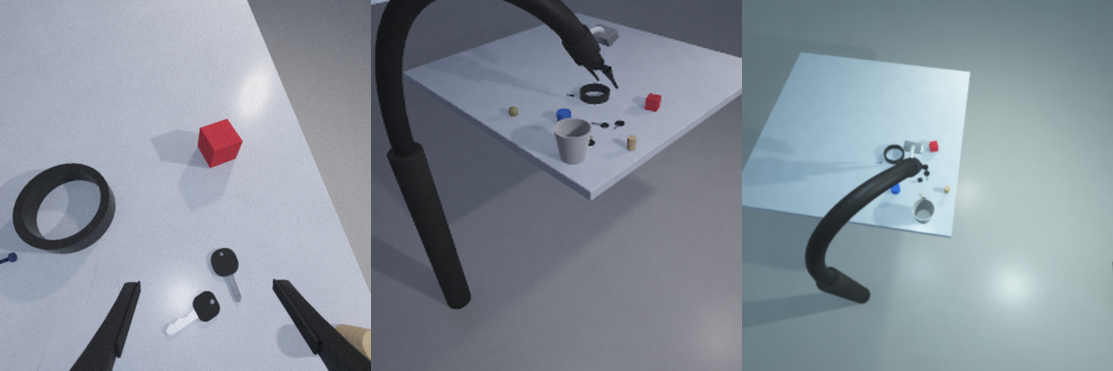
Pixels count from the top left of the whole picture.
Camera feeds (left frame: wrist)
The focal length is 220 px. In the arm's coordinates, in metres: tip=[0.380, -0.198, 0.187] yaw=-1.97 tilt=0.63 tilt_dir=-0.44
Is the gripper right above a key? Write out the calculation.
Key: at (198, 312)
Where the gripper would land if lowered vertically: (193, 288)
Gap right in the image ≈ 0.004 m
Gap up in the image ≈ -0.019 m
Image right, in the arm's axes = (cos(yaw), sin(yaw)) = (cos(-1.97), sin(-1.97)) = (-0.389, -0.921)
Image up, in the arm's axes = (-sin(yaw), cos(yaw)) = (0.921, -0.389)
Move = gap right × image right + gap up × image up = 0.004 × (-0.389, -0.921) + (-0.019) × (0.921, -0.389) = (-0.019, 0.004) m
Target = tip + move = (0.380, -0.198) + (-0.019, 0.004) = (0.361, -0.194) m
Length of the move = √((-0.019)² + 0.004²) = 0.019 m
Lined up (within 0.02 m)? 0.019 < 0.02, so yes
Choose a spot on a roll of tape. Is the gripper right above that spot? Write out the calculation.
Roll of tape: at (39, 193)
Where the gripper would land if lowered vertically: (193, 288)
Gap right in the image ≈ -0.166 m
Gap up in the image ≈ 0.097 m
Image right, in the arm's axes = (cos(yaw), sin(yaw)) = (cos(-1.97), sin(-1.97)) = (-0.389, -0.921)
Image up, in the arm's axes = (-sin(yaw), cos(yaw)) = (0.921, -0.389)
Move = gap right × image right + gap up × image up = -0.166 × (-0.389, -0.921) + 0.097 × (0.921, -0.389) = (0.154, 0.115) m
Target = tip + move = (0.380, -0.198) + (0.154, 0.115) = (0.534, -0.083) m
Length of the move = √(0.154² + 0.115²) = 0.192 m
Lined up (within 0.02 m)? 0.192 ≥ 0.02, so no
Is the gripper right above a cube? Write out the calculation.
Cube: at (219, 142)
Where the gripper would land if lowered vertically: (193, 288)
Gap right in the image ≈ 0.031 m
Gap up in the image ≈ 0.147 m
Image right, in the arm's axes = (cos(yaw), sin(yaw)) = (cos(-1.97), sin(-1.97)) = (-0.389, -0.921)
Image up, in the arm's axes = (-sin(yaw), cos(yaw)) = (0.921, -0.389)
Move = gap right × image right + gap up × image up = 0.031 × (-0.389, -0.921) + 0.147 × (0.921, -0.389) = (0.123, -0.086) m
Target = tip + move = (0.380, -0.198) + (0.123, -0.086) = (0.503, -0.284) m
Length of the move = √(0.123² + (-0.086)²) = 0.150 m
Lined up (within 0.02 m)? 0.150 ≥ 0.02, so no
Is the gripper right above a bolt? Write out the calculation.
Bolt: at (10, 258)
Where the gripper would land if lowered vertically: (193, 288)
Gap right in the image ≈ -0.176 m
Gap up in the image ≈ 0.029 m
Image right, in the arm's axes = (cos(yaw), sin(yaw)) = (cos(-1.97), sin(-1.97)) = (-0.389, -0.921)
Image up, in the arm's axes = (-sin(yaw), cos(yaw)) = (0.921, -0.389)
Move = gap right × image right + gap up × image up = -0.176 × (-0.389, -0.921) + 0.029 × (0.921, -0.389) = (0.095, 0.151) m
Target = tip + move = (0.380, -0.198) + (0.095, 0.151) = (0.475, -0.047) m
Length of the move = √(0.095² + 0.151²) = 0.178 m
Lined up (within 0.02 m)? 0.178 ≥ 0.02, so no
